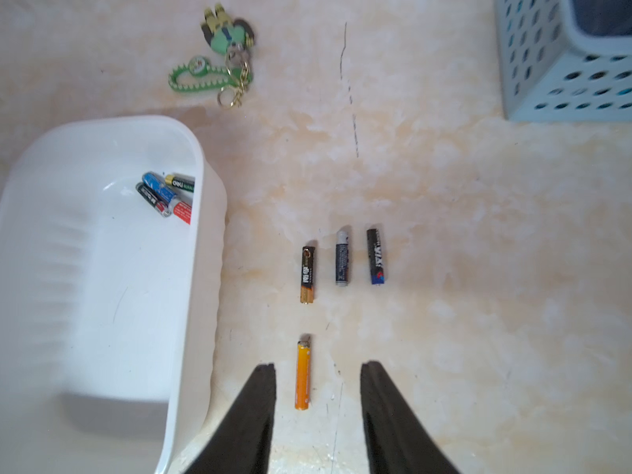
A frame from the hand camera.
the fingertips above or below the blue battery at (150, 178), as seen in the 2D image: below
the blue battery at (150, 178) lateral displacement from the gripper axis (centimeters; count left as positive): +16.1
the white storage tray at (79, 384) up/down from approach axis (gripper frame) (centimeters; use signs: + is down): +12.2
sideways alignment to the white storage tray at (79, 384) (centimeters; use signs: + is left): +20.5
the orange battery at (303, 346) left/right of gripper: left
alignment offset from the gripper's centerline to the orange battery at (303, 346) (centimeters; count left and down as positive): (+1.1, +7.7)
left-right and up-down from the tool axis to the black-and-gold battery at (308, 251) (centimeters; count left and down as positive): (+0.7, +2.3)
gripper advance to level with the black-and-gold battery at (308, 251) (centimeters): 13.0
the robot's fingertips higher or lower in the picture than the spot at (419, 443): higher
